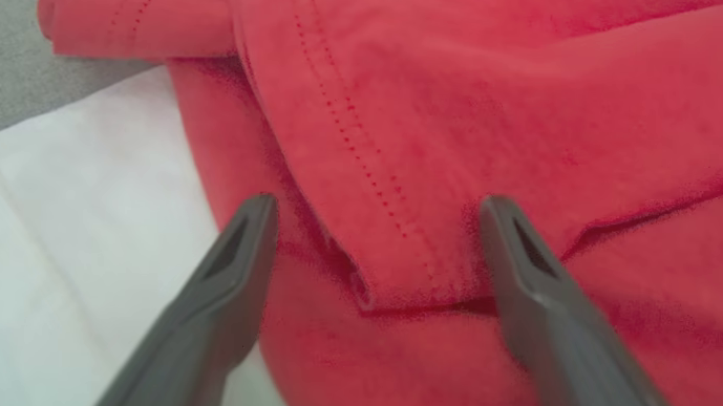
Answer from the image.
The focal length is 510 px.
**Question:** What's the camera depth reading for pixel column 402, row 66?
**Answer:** 4.5 inches.

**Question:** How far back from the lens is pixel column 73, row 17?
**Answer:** 5.2 inches.

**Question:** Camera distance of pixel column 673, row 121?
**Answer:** 4.7 inches.

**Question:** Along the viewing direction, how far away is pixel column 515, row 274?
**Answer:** 3.2 inches.

